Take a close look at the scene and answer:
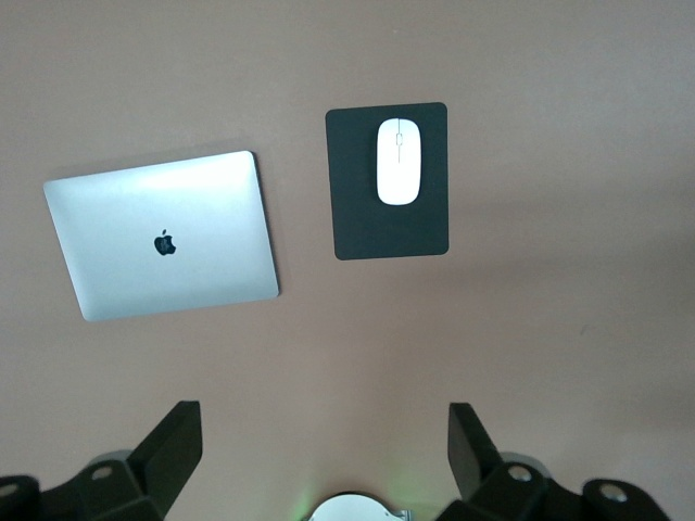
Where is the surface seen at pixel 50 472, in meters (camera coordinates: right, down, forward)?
(-0.510, 0.353, 0.709)

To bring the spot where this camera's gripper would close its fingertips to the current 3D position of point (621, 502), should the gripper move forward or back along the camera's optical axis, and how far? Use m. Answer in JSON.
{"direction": "back", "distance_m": 0.072}

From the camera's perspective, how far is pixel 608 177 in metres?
0.58

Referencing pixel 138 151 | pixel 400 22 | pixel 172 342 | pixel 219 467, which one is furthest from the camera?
pixel 219 467

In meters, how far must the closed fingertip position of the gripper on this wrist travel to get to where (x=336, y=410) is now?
0.54

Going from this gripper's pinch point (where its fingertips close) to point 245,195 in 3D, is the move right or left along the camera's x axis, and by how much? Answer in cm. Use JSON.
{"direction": "left", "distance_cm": 13.6}

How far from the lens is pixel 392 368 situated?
65.5 centimetres

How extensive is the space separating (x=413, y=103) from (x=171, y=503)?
1.775 ft

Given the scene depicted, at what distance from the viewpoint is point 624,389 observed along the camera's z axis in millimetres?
659

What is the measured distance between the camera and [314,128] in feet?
1.88

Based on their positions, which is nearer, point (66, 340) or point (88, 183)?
point (88, 183)

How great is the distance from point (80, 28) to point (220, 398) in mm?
559

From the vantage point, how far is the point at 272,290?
0.62m

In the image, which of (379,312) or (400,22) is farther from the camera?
(379,312)

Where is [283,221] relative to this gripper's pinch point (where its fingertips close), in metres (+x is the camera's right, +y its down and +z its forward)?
(-0.086, -0.124, 0.440)

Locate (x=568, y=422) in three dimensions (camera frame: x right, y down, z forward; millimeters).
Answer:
(351, 254, 674)

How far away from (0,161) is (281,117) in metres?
0.40

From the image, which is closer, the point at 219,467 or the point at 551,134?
the point at 551,134

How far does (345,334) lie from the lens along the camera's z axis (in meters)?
0.64

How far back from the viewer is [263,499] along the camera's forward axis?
718 millimetres

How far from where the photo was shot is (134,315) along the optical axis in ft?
2.09

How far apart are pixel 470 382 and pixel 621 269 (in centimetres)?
27.9

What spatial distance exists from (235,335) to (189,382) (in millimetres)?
112

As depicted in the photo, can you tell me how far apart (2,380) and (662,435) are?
1069mm

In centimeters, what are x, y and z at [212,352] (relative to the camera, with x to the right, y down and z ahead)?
(-21.6, 13.6, 65.4)

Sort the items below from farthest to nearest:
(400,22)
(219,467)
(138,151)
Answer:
1. (219,467)
2. (138,151)
3. (400,22)

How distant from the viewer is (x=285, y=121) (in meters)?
0.57
